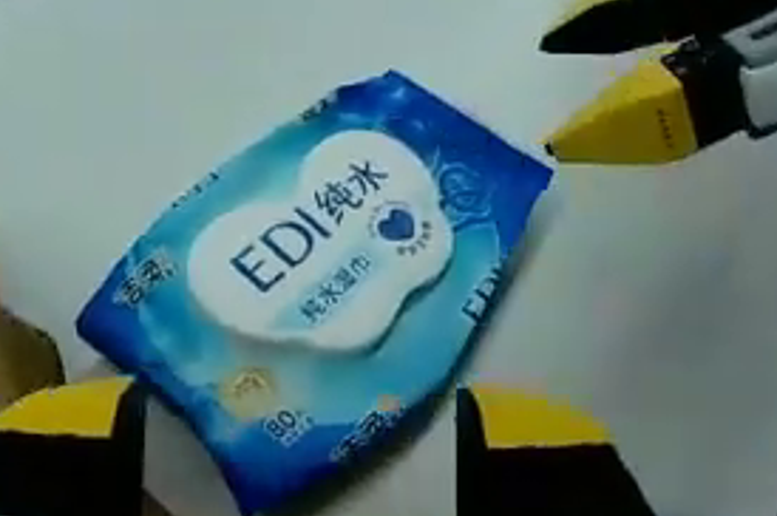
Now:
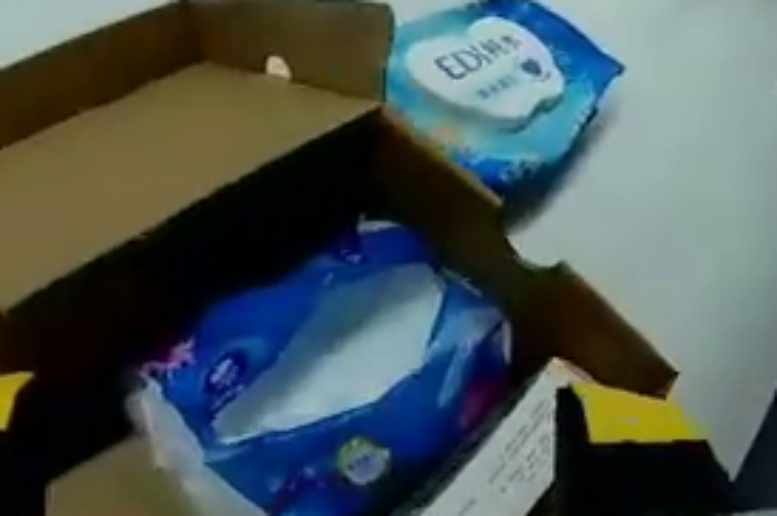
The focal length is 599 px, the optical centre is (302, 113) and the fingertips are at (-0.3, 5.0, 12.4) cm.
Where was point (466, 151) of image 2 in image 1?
[277, 423]
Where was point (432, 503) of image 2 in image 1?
out of view
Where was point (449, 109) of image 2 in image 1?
[256, 346]
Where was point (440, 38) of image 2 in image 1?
[251, 203]
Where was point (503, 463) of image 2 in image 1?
out of view
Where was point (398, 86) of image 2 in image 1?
[174, 317]
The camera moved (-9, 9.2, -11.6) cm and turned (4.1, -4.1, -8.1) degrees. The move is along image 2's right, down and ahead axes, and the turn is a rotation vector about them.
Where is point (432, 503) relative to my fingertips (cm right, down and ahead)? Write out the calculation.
Same point in image 1: out of view, so can't triangulate
Estimated depth ≈ 15.1 cm
Right of the camera ≈ 3.9 cm
Down from the camera ≈ 11.8 cm
Offset = (right, down, depth) - fingertips = (3.9, 11.8, 15.1) - (-0.3, 5.0, 12.4) = (4.2, 6.8, 2.7) cm
Between the fingers? no
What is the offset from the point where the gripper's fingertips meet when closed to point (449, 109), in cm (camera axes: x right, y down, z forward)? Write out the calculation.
Same point in image 1: (256, 346)
Lens distortion: small
Corrected for the turn = (256, 346) rotated by (-4.1, 4.1, 8.1) degrees = (262, 389)
Parallax in y = 389 - 109 = 280 px
Pixels from centre = 389 - 113 = 276 px
Depth = (focal length * move down - pixels from centre * move ahead) / parallax = (599 * 9.2 - 276 * (-11.6)) / 280 = (5510.8 - (-3201.6)) / 280 = 8712.4 / 280 = 31.1 cm
Right of the camera ≈ 7.8 cm
Down from the camera ≈ -0.2 cm
Offset = (right, down, depth) - fingertips = (7.8, -0.2, 31.1) - (-0.3, 5.0, 12.4) = (8.1, -5.2, 18.7) cm
Between the fingers? no
